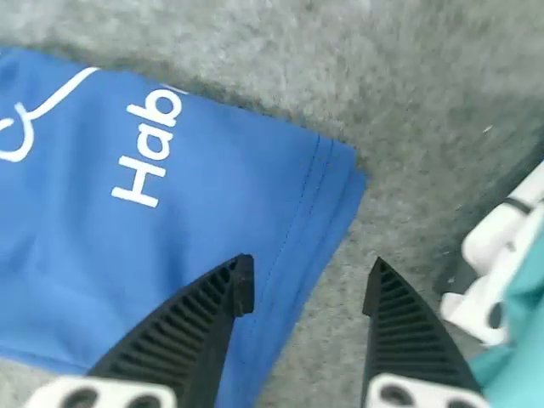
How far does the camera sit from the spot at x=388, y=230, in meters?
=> Roughly 0.187m from the viewpoint.
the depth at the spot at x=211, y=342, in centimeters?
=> Looks like 9.7cm.
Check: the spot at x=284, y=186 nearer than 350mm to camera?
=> Yes
